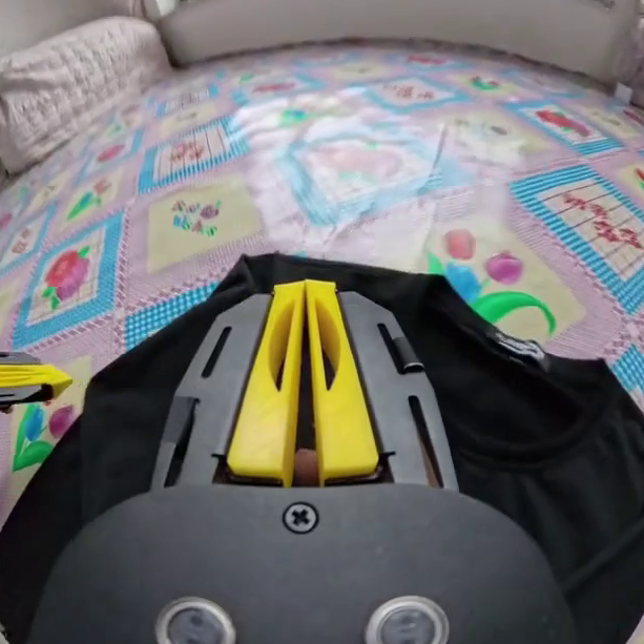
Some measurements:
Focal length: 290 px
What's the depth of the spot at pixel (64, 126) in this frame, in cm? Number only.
85.2
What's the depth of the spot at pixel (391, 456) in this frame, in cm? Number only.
6.4
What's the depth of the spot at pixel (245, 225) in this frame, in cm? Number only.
31.9
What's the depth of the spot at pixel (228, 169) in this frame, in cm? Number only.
39.8
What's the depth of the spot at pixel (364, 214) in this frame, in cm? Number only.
29.8
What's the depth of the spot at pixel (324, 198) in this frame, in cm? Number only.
32.2
